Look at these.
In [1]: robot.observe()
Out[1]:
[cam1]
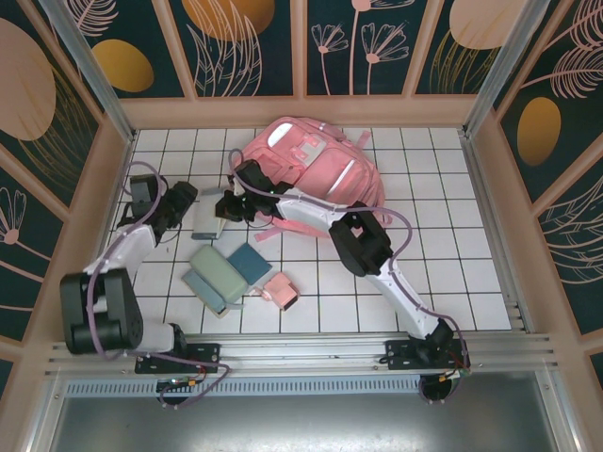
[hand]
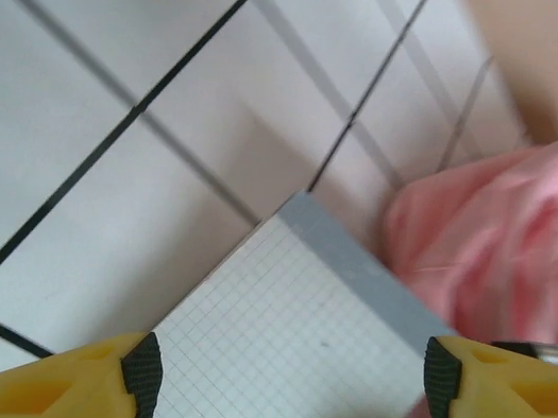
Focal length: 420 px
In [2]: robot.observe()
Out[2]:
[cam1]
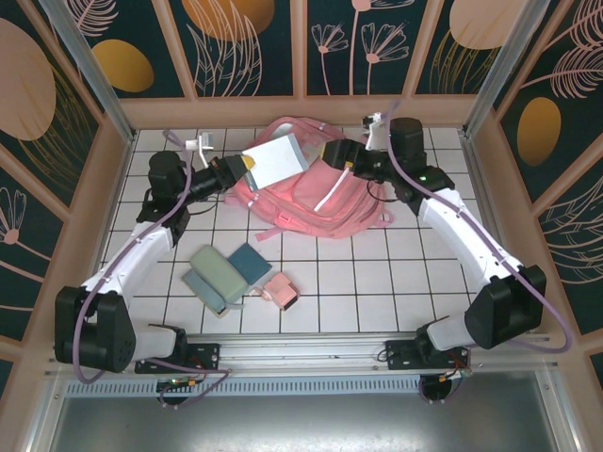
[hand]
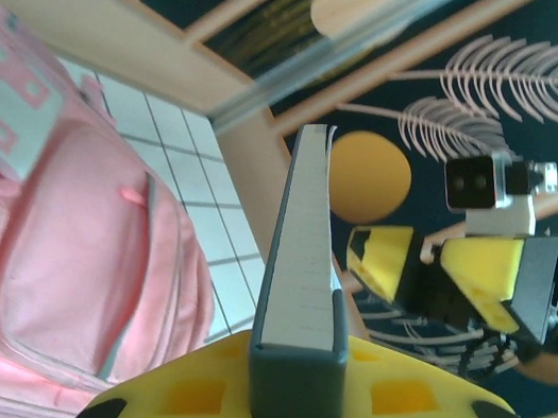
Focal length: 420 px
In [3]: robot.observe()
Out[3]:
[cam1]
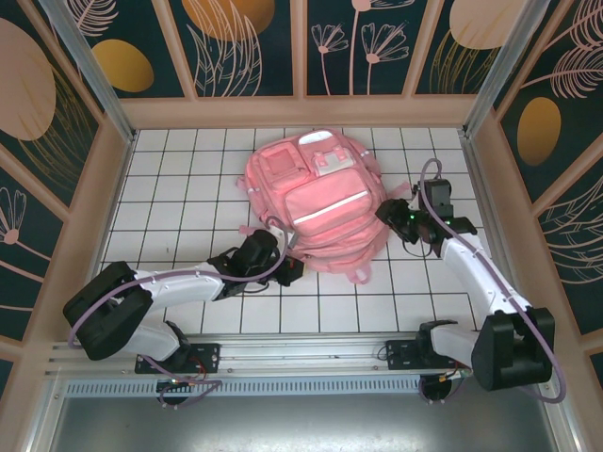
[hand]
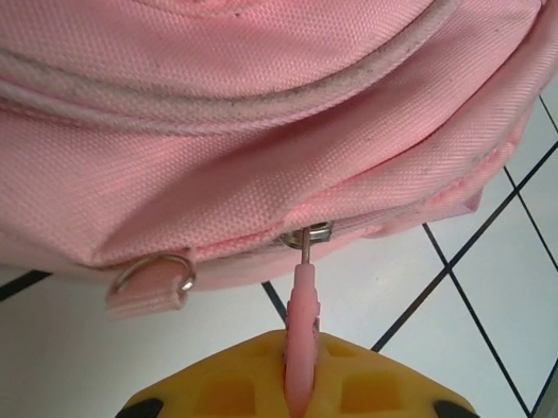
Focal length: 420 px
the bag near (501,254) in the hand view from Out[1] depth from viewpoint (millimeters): 232
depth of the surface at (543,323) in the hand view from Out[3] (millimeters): 264
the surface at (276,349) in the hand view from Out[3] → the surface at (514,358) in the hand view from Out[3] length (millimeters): 219
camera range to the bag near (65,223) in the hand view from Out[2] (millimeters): 338
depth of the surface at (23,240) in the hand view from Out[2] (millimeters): 296
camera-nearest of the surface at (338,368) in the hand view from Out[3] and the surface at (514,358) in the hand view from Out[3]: surface at (338,368) in the hand view from Out[3]
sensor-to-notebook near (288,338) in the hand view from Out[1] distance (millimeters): 169
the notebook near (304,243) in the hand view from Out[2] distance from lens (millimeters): 86
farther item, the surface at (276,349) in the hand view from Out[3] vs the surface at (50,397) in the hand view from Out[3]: surface at (50,397) in the hand view from Out[3]
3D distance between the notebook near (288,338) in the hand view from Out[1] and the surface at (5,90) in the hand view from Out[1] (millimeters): 144
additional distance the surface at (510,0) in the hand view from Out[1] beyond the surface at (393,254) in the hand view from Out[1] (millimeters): 103
